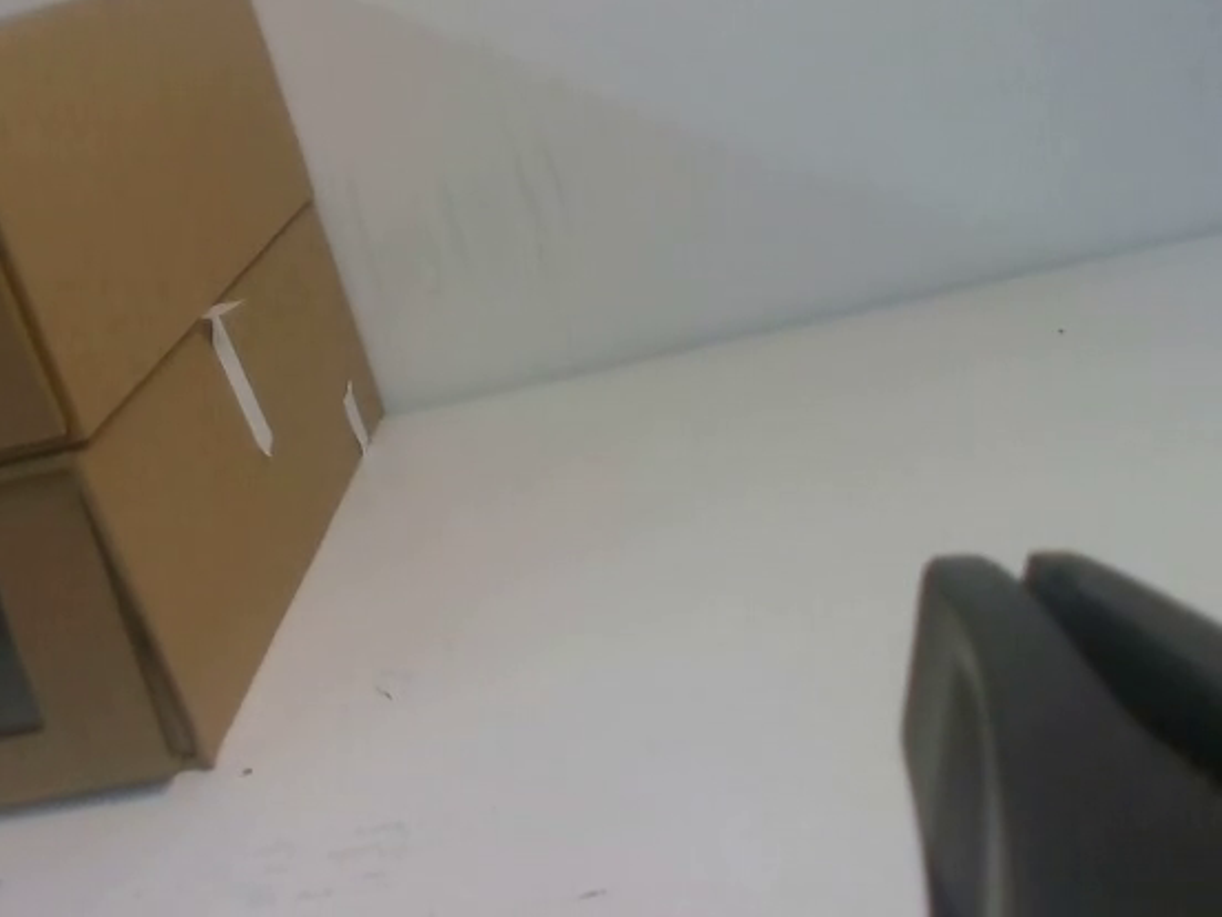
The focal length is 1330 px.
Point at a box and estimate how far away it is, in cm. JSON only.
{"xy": [49, 627], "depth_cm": 51.5}
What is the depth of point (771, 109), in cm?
75.9
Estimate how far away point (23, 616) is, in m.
0.514
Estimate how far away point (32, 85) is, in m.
0.498
